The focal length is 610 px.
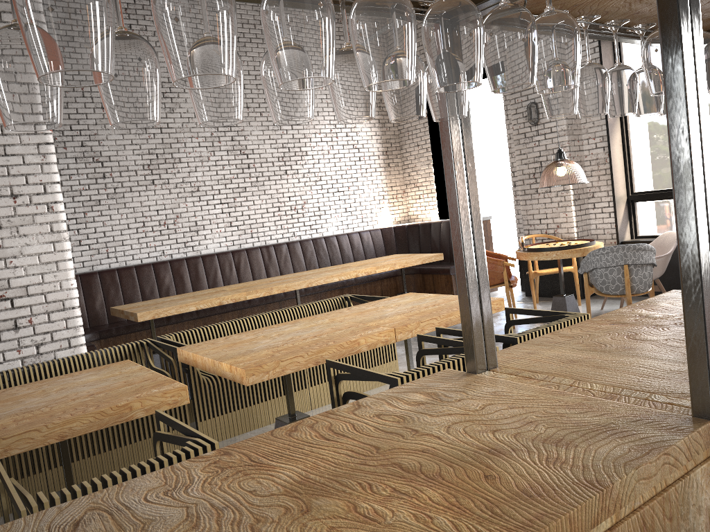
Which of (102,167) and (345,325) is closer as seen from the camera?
(345,325)

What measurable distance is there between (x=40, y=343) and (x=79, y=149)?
13.8 feet

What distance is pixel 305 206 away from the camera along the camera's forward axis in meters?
9.67

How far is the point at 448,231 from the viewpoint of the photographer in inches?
374

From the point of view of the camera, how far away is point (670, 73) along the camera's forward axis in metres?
1.09

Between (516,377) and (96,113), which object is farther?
(96,113)

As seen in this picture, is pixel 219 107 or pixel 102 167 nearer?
pixel 219 107

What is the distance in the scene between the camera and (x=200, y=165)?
867 cm

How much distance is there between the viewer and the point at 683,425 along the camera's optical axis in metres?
1.11

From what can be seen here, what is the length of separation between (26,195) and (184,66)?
406 cm

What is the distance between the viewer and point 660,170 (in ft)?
24.6

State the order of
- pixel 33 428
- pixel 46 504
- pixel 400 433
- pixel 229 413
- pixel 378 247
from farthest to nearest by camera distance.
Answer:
pixel 378 247 > pixel 229 413 > pixel 33 428 > pixel 46 504 > pixel 400 433

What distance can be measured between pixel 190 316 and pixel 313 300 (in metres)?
1.80

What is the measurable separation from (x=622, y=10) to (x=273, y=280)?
19.9 feet

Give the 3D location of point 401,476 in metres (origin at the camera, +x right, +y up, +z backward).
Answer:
(0.08, -0.38, -1.05)

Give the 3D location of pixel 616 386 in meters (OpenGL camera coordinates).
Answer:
(0.58, -0.30, -1.37)

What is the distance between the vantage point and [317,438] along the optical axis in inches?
50.2

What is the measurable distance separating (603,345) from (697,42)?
34.8 inches

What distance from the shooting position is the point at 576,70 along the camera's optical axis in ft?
3.71

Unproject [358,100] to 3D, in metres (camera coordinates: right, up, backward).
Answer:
(0.01, 0.30, -1.20)

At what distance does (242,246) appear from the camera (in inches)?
356

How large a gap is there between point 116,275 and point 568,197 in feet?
18.9

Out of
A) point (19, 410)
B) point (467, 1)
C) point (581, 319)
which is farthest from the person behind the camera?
point (581, 319)
